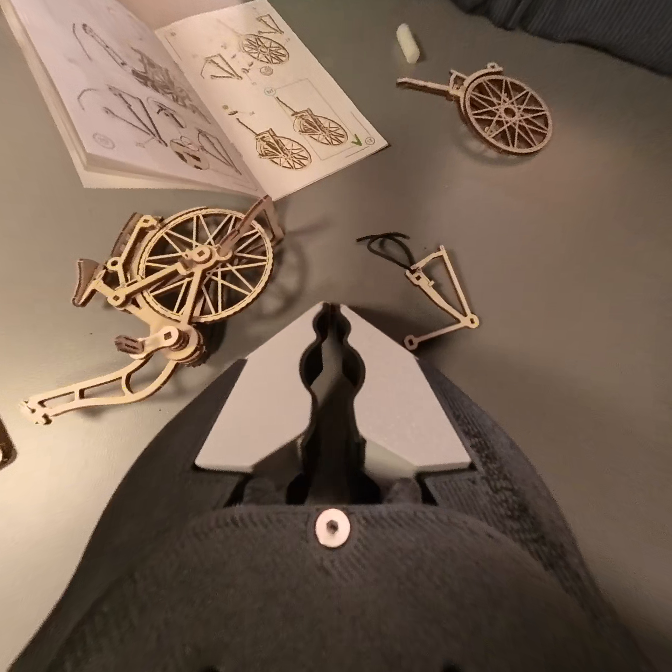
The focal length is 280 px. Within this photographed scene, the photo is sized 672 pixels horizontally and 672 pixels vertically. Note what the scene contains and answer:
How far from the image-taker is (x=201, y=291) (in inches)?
5.44

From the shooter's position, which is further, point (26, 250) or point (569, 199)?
point (569, 199)

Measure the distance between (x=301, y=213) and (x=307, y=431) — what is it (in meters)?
0.14

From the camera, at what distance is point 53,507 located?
0.395ft

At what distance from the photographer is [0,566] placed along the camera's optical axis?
0.373ft

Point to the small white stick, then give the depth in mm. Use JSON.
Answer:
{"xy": [409, 43], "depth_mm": 204}

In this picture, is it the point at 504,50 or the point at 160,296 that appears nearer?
the point at 160,296

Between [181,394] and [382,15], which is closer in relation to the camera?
[181,394]

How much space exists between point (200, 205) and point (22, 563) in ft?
0.60

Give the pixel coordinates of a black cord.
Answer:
[385, 243]

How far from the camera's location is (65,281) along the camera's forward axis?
0.15 meters

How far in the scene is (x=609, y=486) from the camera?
0.14 m

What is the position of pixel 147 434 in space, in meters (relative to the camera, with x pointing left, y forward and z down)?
(0.088, 0.131, 0.046)

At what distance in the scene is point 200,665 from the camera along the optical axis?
3.7cm

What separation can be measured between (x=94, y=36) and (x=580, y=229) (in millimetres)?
285

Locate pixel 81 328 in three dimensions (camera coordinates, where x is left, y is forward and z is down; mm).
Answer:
(128, 141, -4)

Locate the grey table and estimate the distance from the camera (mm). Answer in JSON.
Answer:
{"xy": [509, 363], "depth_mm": 154}

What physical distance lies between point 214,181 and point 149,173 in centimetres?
3.1

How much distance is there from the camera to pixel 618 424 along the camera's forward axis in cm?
15.0

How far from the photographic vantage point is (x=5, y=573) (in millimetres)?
113
